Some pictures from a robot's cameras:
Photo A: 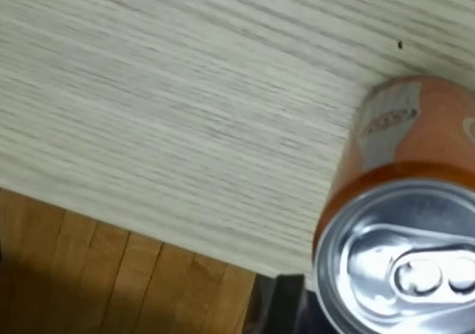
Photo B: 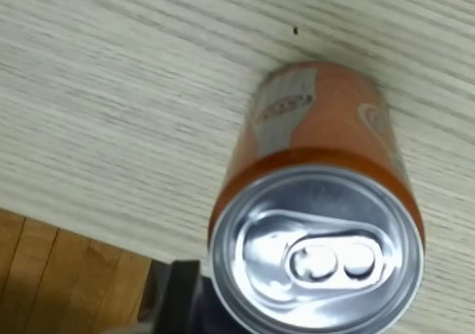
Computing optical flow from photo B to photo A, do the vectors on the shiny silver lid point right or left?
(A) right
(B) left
(A) right
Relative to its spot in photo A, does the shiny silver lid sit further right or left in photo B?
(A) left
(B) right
(A) left
